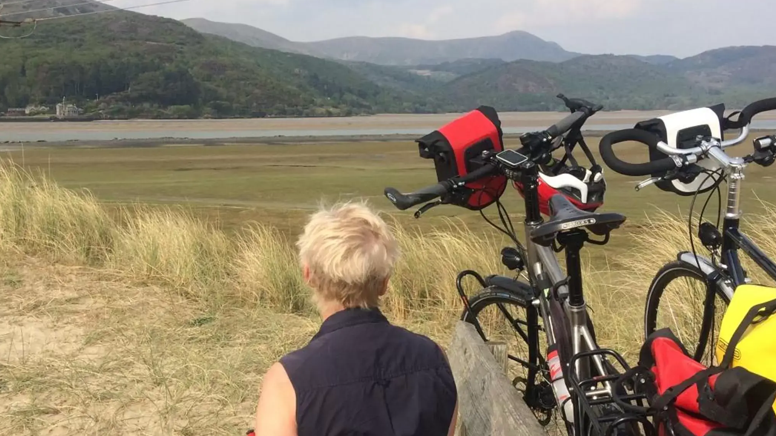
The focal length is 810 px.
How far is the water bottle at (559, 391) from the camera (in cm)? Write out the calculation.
Edges: (550, 349), (570, 423)
Actual size ≈ 27.4 cm
Size in the image = √((570 − 550)² + (423 − 349)²) = 77 px
Distance from the camera = focal length × actual size ÷ size in the image = 810 × 27.4 ÷ 77 = 288.2 cm
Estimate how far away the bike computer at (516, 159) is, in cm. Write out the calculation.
Edges: (494, 156), (532, 164)
Actual size ≈ 14.5 cm
Size in the image = √((532 − 494)² + (164 − 156)²) = 39 px
Distance from the camera = focal length × actual size ÷ size in the image = 810 × 14.5 ÷ 39 = 301.2 cm
